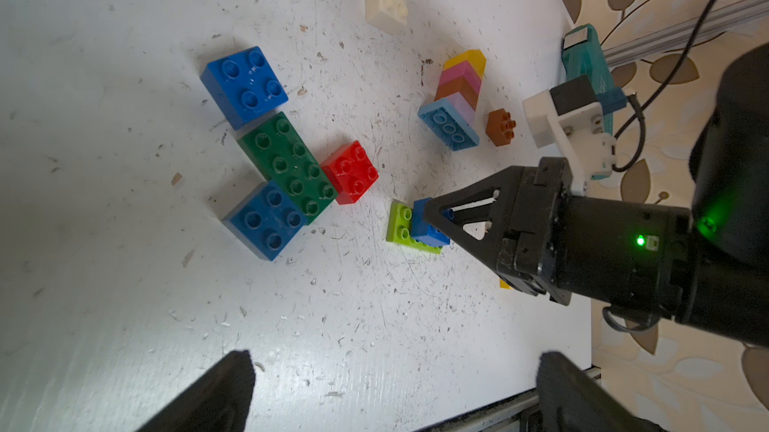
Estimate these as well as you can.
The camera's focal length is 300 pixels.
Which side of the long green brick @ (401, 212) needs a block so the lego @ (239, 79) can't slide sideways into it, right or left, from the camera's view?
left
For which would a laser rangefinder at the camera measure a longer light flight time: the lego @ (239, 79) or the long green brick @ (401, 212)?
the long green brick
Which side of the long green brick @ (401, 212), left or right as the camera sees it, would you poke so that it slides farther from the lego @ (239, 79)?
left
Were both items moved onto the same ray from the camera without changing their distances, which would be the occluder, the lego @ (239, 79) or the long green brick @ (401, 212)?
the lego
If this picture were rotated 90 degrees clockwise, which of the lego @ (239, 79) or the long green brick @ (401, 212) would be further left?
the long green brick
